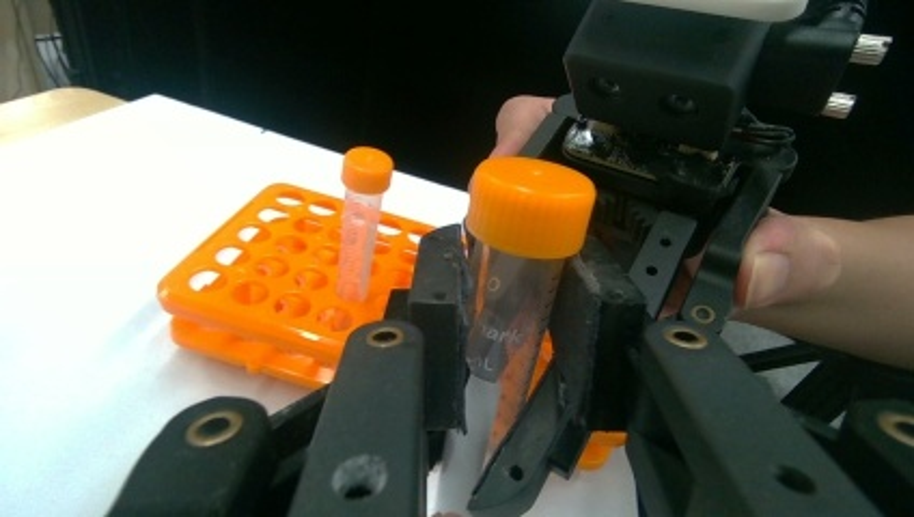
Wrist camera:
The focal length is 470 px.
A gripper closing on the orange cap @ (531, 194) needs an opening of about 21 millimetres.
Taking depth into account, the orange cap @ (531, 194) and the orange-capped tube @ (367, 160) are 132 millimetres apart.
